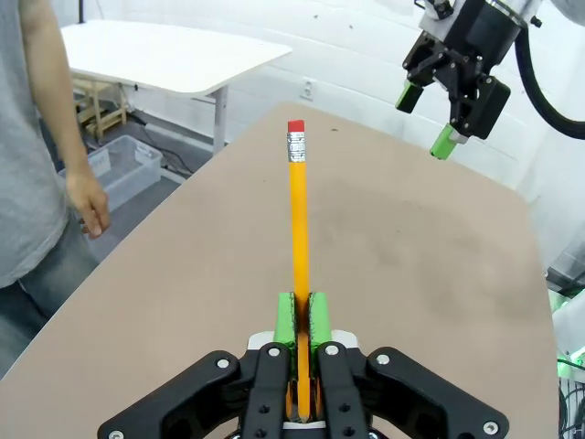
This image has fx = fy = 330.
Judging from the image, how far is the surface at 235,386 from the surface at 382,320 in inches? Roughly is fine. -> About 11 inches
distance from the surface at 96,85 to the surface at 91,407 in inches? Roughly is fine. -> About 91 inches
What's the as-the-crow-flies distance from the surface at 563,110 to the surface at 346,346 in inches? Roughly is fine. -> About 68 inches
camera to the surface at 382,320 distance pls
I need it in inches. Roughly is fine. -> About 14 inches
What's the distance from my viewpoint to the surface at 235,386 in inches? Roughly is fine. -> About 4 inches
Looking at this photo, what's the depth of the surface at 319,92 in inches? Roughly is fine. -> About 65 inches
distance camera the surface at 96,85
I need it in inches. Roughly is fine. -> About 74 inches
